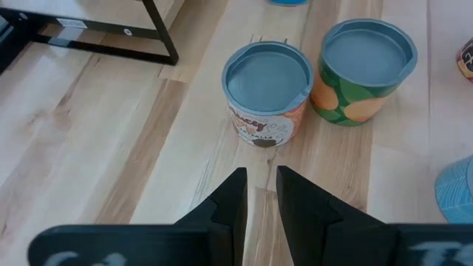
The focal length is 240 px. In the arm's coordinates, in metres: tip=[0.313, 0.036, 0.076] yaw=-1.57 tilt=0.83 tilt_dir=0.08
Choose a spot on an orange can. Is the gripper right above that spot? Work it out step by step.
Orange can: at (267, 88)
Spot straight below the gripper: (261, 211)
Offset right in the image ≈ 0.008 m
Offset up in the image ≈ 0.078 m
Image right, in the arm's axes = (cos(yaw), sin(yaw)) = (cos(-1.57), sin(-1.57)) = (0.001, -1.000)
Image up, in the arm's axes = (-sin(yaw), cos(yaw)) = (1.000, 0.001)
Move = offset right * image right + offset up * image up = 0.008 * (0.001, -1.000) + 0.078 * (1.000, 0.001) = (0.078, -0.008) m
Target = tip + move = (0.313, 0.036) + (0.078, -0.008) = (0.391, 0.028) m
Length of the move = sqrt(0.078^2 + (-0.008)^2) = 0.078 m
Lined up (within 0.02 m)? 0.078 >= 0.02, so no
